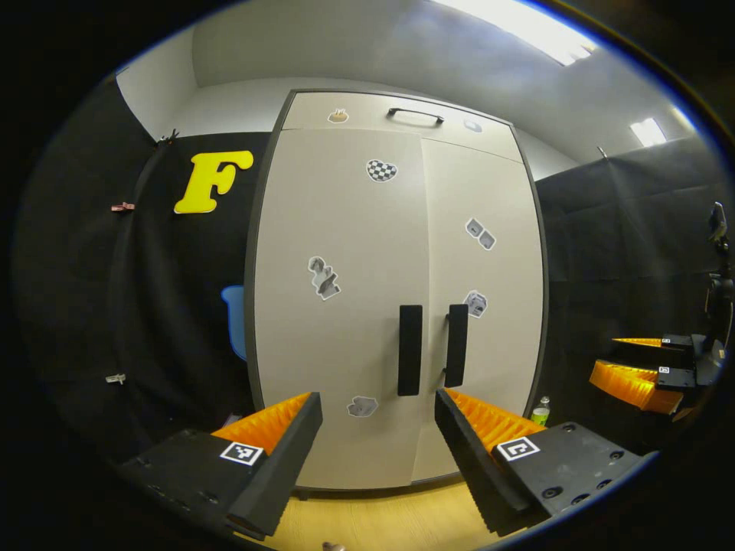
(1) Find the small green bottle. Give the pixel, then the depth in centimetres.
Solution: (540, 411), 54.4 centimeters
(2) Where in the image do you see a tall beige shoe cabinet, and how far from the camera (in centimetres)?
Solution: (374, 306), 33.0 centimeters
